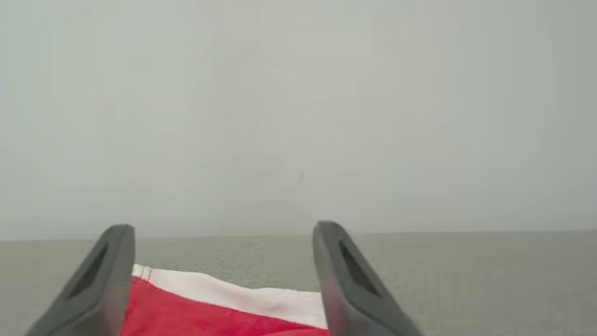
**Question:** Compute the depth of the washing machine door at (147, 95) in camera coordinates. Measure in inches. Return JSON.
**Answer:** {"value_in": null}

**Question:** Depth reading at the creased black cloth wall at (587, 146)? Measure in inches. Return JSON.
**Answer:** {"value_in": null}

